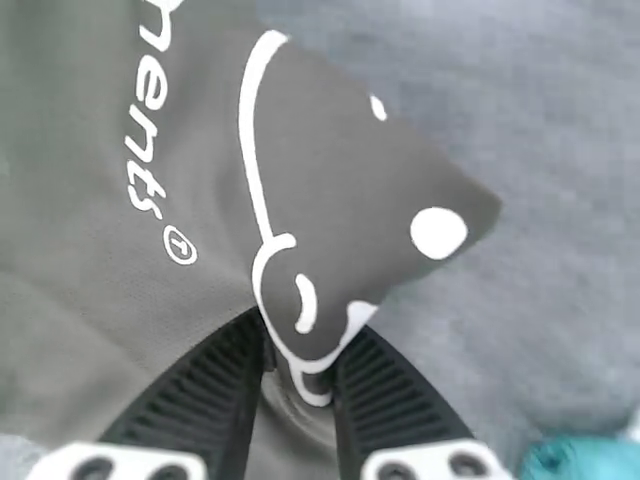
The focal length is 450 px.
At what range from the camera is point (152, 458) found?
2.90 inches

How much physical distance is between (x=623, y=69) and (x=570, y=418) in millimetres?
136

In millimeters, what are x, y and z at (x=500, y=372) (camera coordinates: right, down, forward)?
(74, 55, 182)

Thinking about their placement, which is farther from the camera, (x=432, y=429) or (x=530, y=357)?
(x=530, y=357)

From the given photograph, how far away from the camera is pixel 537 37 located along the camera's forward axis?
149 mm

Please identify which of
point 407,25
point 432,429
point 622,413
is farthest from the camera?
point 622,413

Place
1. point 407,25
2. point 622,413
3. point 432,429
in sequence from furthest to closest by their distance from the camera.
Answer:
point 622,413, point 407,25, point 432,429

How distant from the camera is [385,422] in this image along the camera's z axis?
3.44 inches

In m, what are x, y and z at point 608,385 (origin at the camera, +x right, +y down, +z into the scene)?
(0.119, 0.061, 0.184)

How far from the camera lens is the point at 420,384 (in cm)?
9.6

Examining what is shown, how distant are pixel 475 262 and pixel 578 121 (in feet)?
0.195

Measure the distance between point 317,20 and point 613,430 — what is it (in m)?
0.200

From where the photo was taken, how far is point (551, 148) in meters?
0.158

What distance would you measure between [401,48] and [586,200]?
0.086m

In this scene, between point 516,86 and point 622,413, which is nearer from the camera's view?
point 516,86

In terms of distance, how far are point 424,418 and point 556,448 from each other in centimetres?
12.5

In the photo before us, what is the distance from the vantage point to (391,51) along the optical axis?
14.9 cm

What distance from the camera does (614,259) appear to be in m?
0.169

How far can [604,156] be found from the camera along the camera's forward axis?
0.524ft

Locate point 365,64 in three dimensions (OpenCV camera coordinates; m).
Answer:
(0.016, -0.056, 0.150)

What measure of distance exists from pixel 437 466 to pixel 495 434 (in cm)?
13.6

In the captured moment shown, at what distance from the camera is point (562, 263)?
16.9 centimetres

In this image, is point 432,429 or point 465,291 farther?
point 465,291
